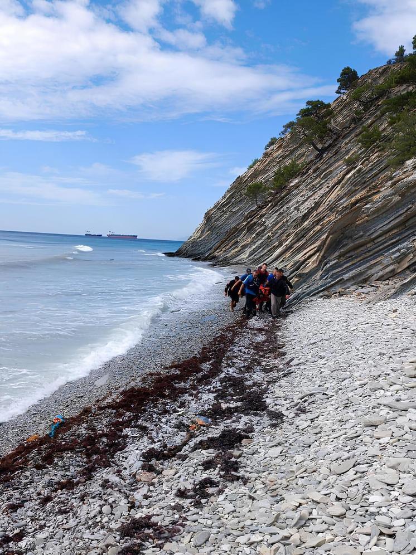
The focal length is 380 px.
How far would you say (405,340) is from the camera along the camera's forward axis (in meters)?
9.93

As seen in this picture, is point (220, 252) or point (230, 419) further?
point (220, 252)

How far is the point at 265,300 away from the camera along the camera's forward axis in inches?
739

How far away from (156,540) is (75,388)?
7211 mm

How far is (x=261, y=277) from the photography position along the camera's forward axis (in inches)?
740

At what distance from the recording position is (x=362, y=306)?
1533cm

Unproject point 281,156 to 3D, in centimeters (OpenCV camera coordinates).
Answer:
(1178, -1926, 6094)

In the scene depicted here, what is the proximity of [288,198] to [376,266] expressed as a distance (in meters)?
30.8

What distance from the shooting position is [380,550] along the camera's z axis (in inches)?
152

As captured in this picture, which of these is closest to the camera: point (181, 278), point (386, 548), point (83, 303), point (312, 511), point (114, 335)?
point (386, 548)

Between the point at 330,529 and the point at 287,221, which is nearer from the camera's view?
the point at 330,529

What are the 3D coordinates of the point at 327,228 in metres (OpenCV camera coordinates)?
(7.78, -3.19, 24.95)

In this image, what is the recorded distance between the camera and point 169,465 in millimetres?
6906

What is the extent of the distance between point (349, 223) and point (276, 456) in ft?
51.1

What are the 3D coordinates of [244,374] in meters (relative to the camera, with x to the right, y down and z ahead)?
(1.05, 2.80, 10.99)

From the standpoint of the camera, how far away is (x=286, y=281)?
1809 cm

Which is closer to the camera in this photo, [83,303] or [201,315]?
[201,315]

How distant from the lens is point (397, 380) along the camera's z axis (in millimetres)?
7594

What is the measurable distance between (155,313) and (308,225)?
15465 millimetres

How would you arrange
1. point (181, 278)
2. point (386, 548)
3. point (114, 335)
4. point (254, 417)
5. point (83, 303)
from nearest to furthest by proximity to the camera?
point (386, 548), point (254, 417), point (114, 335), point (83, 303), point (181, 278)

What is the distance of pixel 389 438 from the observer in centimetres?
577

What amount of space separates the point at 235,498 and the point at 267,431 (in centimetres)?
203

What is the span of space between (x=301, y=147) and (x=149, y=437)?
5554 centimetres
